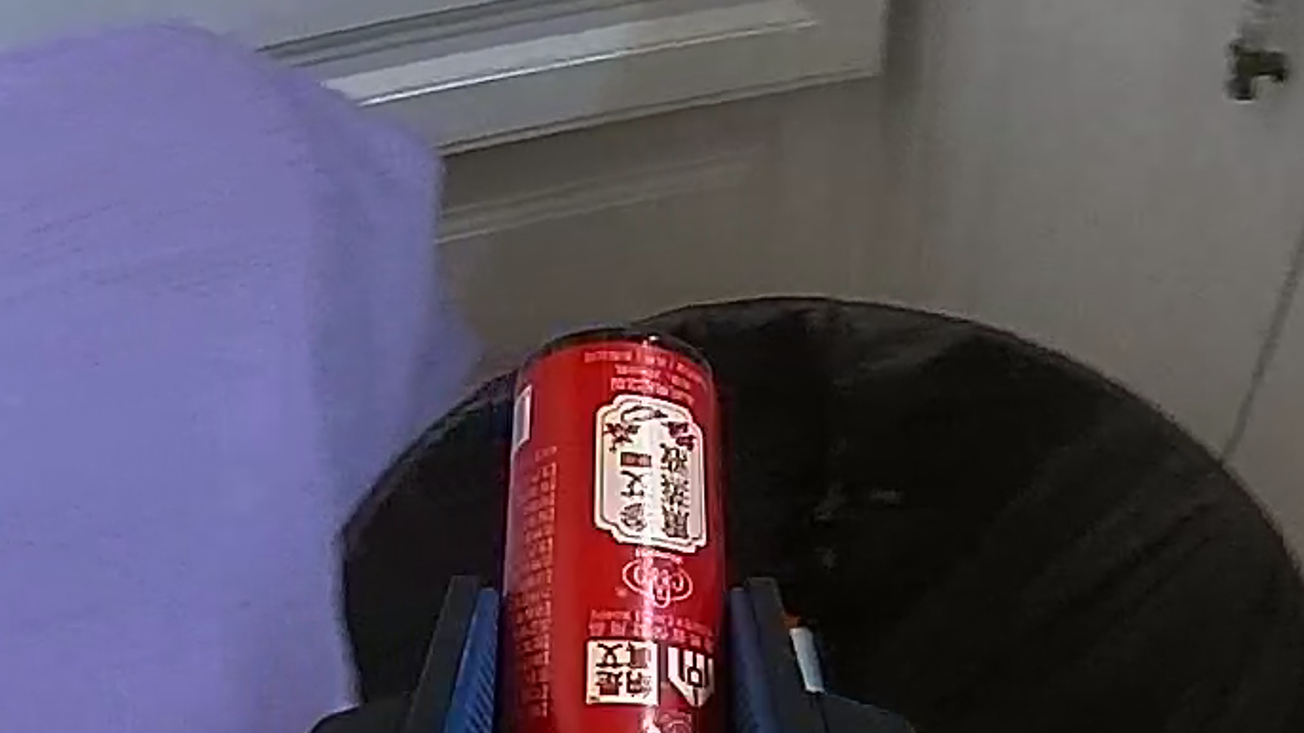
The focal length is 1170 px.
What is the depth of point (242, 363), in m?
0.25
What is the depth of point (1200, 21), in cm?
47.9
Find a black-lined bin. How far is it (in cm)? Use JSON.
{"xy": [1149, 547], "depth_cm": 31.9}
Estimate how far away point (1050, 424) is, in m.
0.35
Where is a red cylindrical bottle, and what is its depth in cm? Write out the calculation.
Position in the image: (617, 566)
Opposite edges: (501, 585), (728, 591)
Size in pixels = √((728 - 501)² + (591 - 585)²) = 227 px
Physical size ≈ 2.3 cm
Depth = focal length × physical size / size in pixels = 1170 × 2.3 / 227 = 11.9 cm
